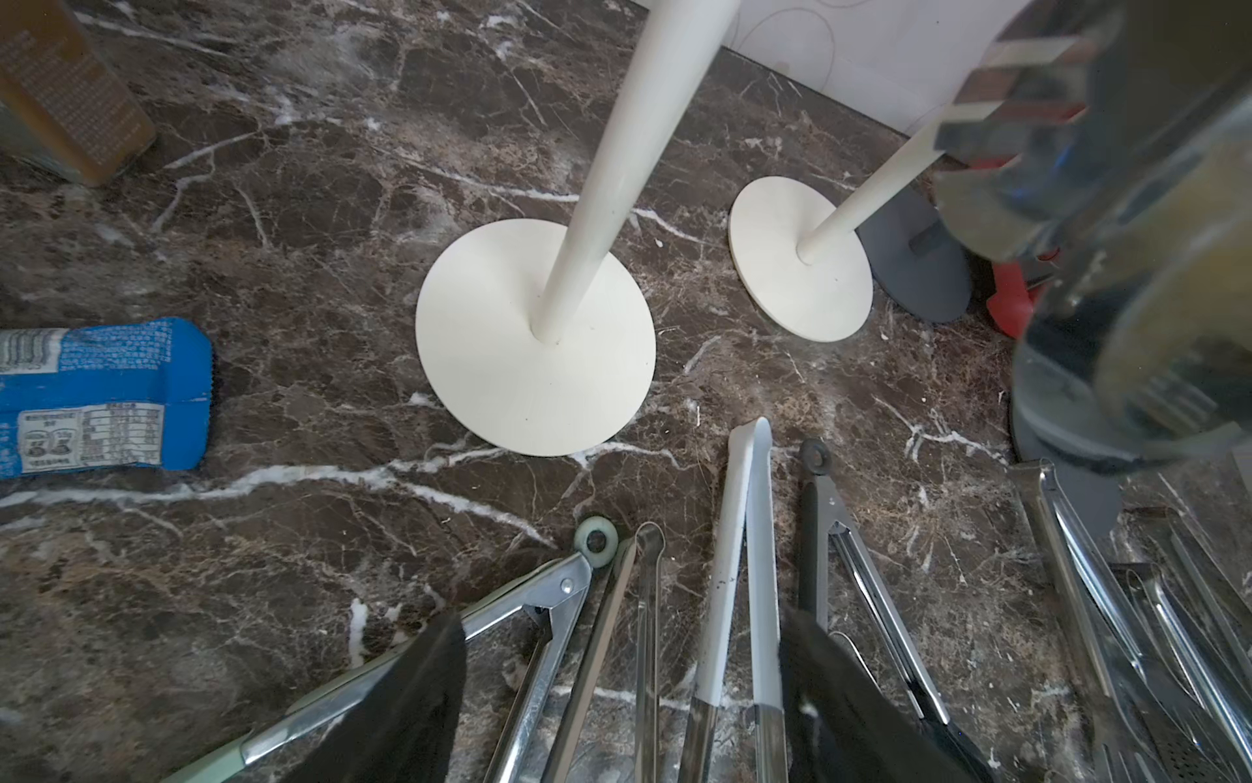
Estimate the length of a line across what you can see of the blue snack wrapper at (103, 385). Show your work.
True span ≈ 5.5 cm
Edges: (101, 326), (108, 466)
Span in pixels = √((108 − 101)² + (466 − 326)²) = 140 px
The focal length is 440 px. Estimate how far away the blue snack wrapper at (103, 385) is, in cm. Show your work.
Depth = focal length × true span / span in pixels = 440 × 5.5 / 140 = 17.3 cm
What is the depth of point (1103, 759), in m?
0.304
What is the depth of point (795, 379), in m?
0.317
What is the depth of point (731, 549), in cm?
23.9
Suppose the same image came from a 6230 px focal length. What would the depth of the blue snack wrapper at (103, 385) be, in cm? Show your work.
Depth = focal length × true span / span in pixels = 6230 × 5.5 / 140 = 244.8 cm
